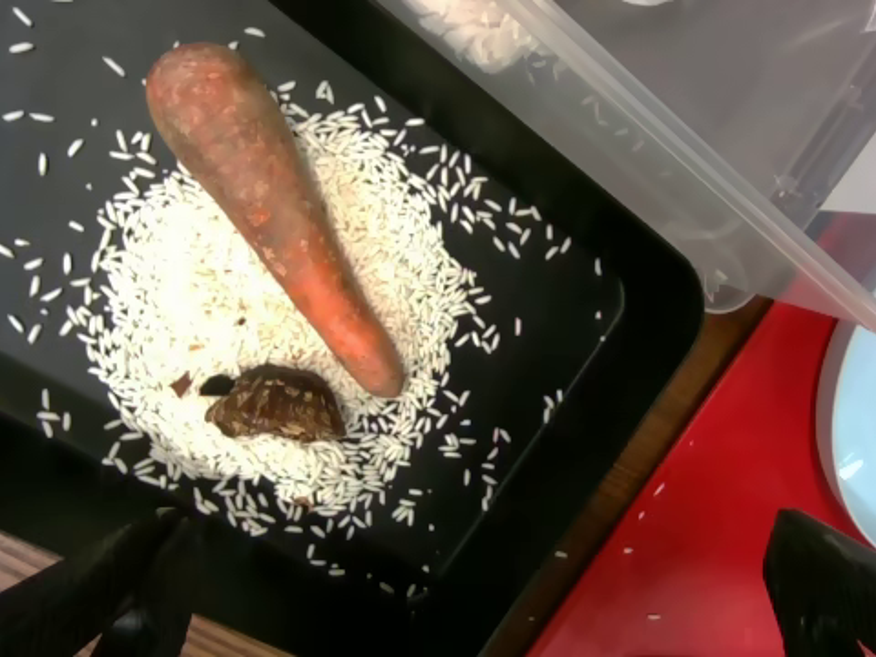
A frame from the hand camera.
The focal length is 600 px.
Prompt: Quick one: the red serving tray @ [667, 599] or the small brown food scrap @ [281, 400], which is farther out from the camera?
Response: the red serving tray

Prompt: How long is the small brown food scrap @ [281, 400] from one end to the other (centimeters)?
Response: ~3.8 cm

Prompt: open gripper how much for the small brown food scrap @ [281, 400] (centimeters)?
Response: ~2.3 cm

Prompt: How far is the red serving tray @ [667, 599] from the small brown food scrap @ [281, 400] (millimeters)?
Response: ~200 mm

